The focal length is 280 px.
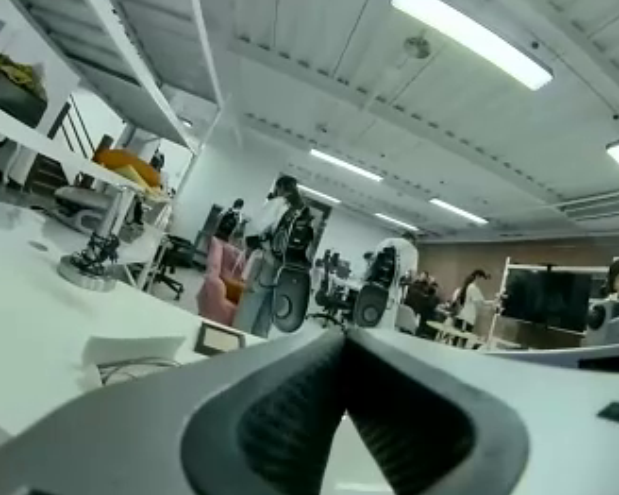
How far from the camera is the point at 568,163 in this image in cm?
246.6

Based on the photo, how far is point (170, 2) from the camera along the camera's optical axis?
97.6cm

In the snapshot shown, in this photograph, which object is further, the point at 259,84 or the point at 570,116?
the point at 259,84

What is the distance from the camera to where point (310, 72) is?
2665 mm

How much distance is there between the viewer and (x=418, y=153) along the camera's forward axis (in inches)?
145.97

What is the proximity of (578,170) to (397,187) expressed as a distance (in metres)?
2.68

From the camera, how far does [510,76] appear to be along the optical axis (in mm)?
1726

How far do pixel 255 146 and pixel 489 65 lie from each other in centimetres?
396.2

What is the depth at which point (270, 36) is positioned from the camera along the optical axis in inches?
93.97

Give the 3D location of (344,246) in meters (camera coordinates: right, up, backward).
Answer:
(0.578, 0.007, -4.775)

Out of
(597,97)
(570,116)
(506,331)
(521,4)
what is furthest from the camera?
(506,331)

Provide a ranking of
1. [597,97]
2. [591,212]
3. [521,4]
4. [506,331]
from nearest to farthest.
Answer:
1. [521,4]
2. [597,97]
3. [591,212]
4. [506,331]

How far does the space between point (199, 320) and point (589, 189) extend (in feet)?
15.11

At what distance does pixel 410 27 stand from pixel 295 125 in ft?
9.25

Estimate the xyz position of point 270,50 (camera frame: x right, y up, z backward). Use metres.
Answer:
(-0.473, 2.092, -2.597)

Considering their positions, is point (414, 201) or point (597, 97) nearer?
point (597, 97)

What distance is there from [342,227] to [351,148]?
4.389 ft

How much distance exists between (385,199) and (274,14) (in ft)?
10.86

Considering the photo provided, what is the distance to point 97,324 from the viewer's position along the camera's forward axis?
1.565ft

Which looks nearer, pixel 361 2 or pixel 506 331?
pixel 361 2

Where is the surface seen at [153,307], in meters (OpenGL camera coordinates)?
(-0.385, -0.158, -0.691)

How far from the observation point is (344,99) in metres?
2.74

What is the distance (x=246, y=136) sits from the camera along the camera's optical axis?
4790mm
